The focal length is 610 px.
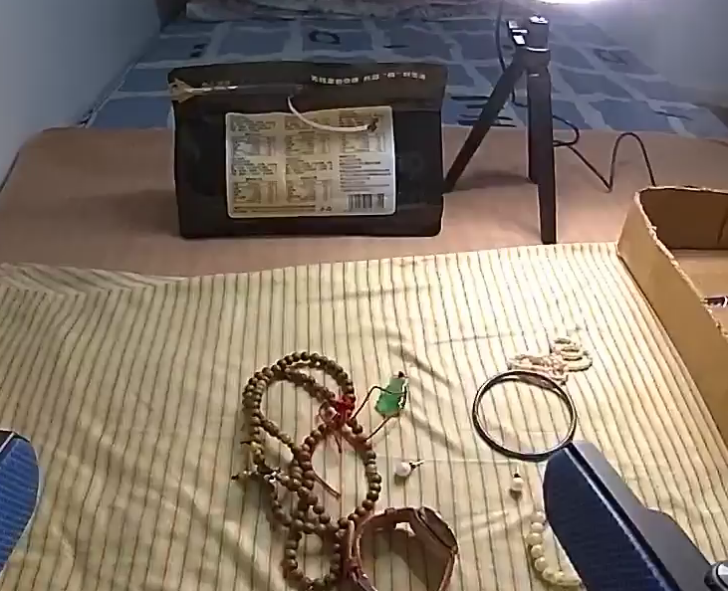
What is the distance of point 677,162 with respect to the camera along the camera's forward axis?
0.704 m

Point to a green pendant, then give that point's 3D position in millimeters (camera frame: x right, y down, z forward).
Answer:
(392, 401), at (19, 68, 392)

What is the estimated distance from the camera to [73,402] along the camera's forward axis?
1.196ft

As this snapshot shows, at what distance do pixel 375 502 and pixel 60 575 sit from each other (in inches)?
7.11

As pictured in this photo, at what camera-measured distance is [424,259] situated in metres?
0.506

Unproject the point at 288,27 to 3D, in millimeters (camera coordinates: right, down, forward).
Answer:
(-139, -527, 1121)

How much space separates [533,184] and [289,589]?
1.602 feet

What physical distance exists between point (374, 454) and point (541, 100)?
344 millimetres

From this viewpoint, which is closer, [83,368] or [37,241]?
[83,368]

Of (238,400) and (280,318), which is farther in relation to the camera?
(280,318)

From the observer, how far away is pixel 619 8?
166.2 centimetres

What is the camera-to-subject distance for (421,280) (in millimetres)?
491

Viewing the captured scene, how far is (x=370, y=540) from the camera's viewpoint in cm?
31.5

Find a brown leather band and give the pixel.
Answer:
[402, 555]

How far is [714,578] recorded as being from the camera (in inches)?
2.70

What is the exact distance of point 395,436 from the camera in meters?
0.372

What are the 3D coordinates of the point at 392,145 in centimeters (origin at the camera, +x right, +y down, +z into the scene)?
(2.7, -12.9, 52.3)

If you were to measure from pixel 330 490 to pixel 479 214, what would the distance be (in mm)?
337

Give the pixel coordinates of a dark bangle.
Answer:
(524, 418)
